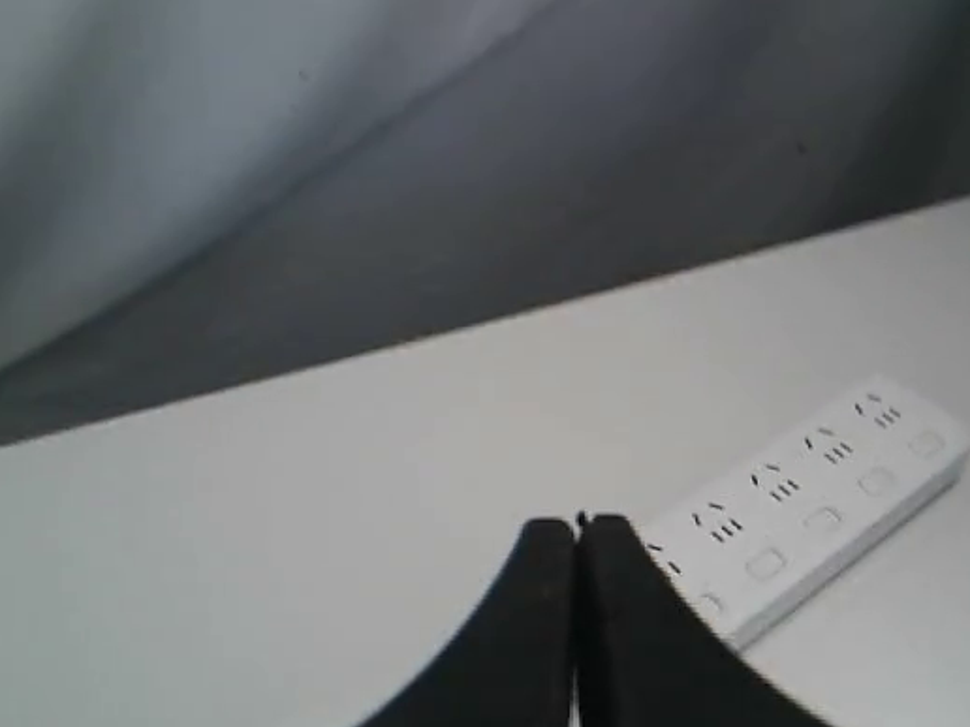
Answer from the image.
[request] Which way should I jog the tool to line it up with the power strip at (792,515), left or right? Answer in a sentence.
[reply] Relative to the gripper, the power strip at (792,515) is on the right.
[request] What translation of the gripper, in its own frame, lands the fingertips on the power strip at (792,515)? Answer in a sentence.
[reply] Move the gripper 0.115 m to the right, 0.165 m down and 0.323 m forward.
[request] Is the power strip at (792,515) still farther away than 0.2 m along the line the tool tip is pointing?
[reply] yes
